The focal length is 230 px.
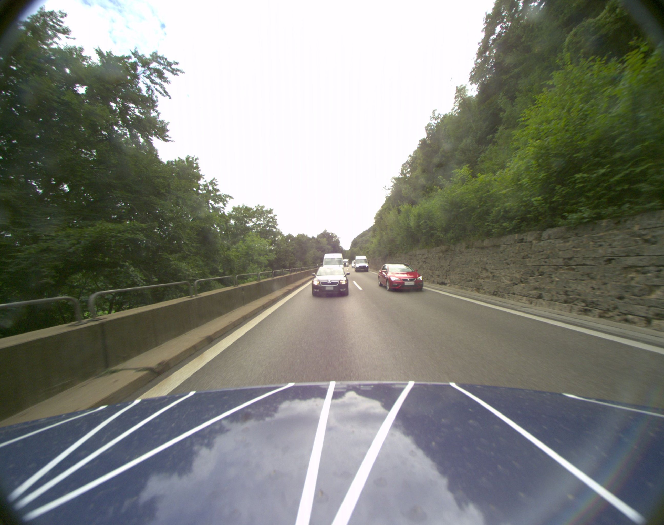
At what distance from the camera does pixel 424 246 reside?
17799mm

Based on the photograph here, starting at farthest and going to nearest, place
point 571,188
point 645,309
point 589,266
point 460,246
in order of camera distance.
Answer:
point 460,246 → point 571,188 → point 589,266 → point 645,309

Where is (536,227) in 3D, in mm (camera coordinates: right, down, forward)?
(6662, -1231, 7630)

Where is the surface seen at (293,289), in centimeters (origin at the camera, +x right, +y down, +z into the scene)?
(-250, 149, 1458)

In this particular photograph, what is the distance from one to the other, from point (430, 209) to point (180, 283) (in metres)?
16.8

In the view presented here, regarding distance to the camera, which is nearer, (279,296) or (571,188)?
(571,188)

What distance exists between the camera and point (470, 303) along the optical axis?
8.71 meters

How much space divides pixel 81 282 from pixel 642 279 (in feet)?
128

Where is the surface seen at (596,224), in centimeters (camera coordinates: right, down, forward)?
(694, -107, 616)

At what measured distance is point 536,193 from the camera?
7.57m

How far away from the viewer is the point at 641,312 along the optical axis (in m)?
4.63

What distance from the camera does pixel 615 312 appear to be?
507cm

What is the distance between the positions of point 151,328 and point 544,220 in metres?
10.7

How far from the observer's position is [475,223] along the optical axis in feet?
33.8

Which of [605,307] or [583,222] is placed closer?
[605,307]

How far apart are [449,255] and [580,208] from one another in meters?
6.96

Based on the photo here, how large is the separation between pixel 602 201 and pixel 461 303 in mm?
4712

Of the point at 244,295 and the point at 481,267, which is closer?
the point at 244,295

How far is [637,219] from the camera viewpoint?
512 cm

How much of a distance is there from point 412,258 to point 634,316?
49.6ft

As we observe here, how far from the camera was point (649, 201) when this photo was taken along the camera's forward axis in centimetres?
551

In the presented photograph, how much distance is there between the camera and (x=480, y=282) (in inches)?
388

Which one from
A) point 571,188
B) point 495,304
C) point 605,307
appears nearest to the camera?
point 605,307
